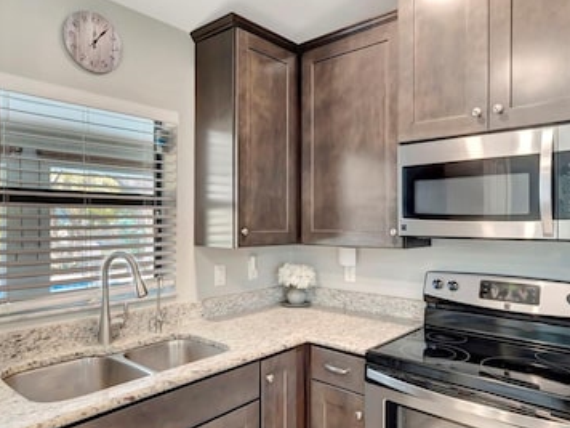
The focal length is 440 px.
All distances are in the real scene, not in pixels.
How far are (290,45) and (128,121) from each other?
1.01 meters

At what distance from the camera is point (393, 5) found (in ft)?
7.42

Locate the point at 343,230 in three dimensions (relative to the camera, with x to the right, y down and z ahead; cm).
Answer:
(31, 8, 232)

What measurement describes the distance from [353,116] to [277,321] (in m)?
1.15

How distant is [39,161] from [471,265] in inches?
80.1

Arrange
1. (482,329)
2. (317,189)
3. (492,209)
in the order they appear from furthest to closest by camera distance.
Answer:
1. (317,189)
2. (482,329)
3. (492,209)

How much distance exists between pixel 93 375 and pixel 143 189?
0.85 metres

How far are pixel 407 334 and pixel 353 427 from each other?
48cm

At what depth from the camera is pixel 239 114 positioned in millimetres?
2194

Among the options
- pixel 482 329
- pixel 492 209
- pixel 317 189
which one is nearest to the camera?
pixel 492 209

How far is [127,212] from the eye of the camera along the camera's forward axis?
2.08m

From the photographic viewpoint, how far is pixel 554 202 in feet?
5.14

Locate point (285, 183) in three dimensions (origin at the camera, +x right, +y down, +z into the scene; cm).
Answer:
(0, -18, 245)

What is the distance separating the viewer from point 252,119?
2252 mm

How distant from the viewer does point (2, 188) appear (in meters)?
1.69

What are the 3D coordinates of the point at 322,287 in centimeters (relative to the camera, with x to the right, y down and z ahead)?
(24, 46, 280)

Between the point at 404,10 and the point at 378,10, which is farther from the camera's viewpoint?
the point at 378,10

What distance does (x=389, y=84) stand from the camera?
2.12 m

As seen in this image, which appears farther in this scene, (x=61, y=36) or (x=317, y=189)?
(x=317, y=189)

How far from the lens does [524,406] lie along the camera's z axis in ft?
4.79

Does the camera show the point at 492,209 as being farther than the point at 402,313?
No

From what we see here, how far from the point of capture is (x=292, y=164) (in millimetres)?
2482

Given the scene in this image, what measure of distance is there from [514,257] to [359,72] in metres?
1.16
